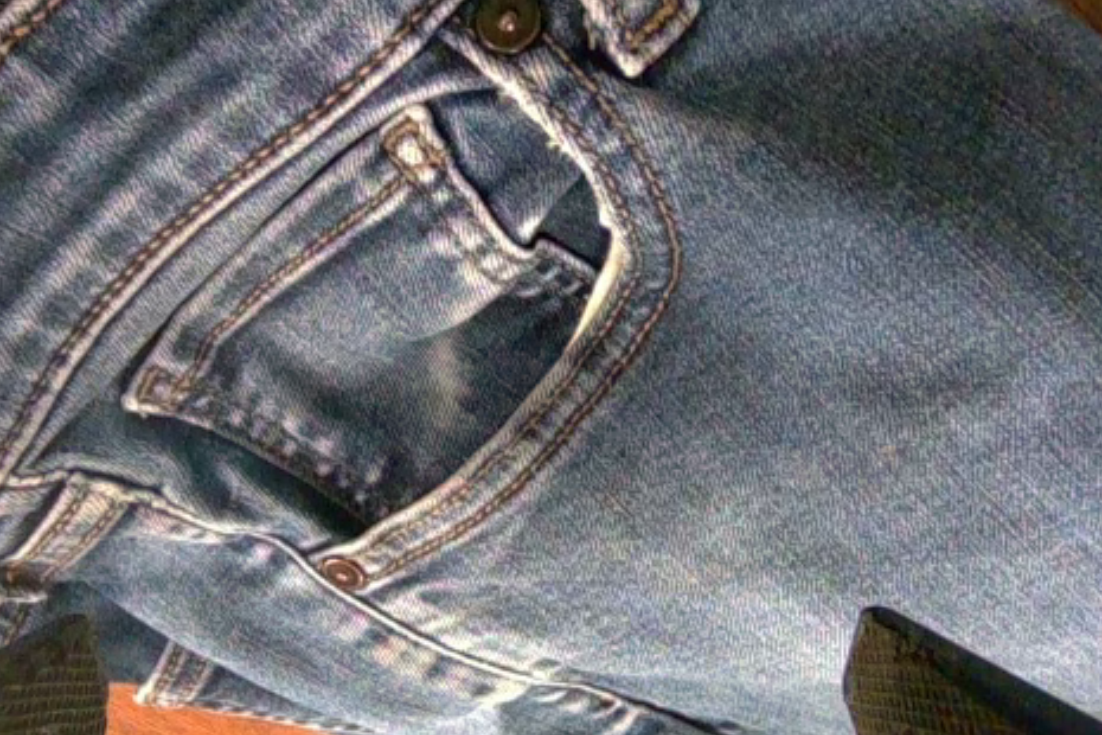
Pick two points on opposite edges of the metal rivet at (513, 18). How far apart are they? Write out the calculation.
True span ≈ 1.3 cm
Opposite edges: (475, 18), (541, 18)
Span in the image = 541 - 475 = 66 px
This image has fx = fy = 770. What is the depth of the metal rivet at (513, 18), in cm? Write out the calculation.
Depth = focal length * true span / span in the image = 770 * 1.3 / 66 = 15.2 cm
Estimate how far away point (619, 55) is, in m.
0.147
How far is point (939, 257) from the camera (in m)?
0.160
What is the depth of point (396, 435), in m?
0.201
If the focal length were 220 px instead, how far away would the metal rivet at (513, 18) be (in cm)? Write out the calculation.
Depth = focal length * true span / span in the image = 220 * 1.3 / 66 = 4.3 cm
